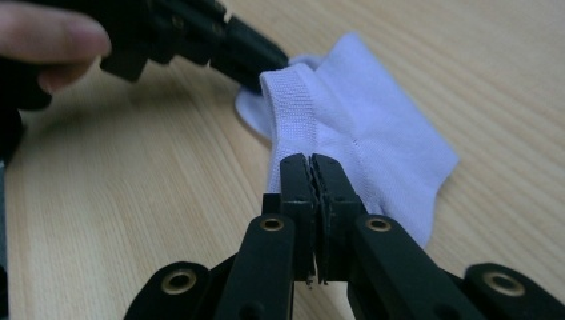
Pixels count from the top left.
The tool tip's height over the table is 26 millimetres.
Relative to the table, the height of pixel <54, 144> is 0 millimetres.
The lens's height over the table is 123 millimetres.
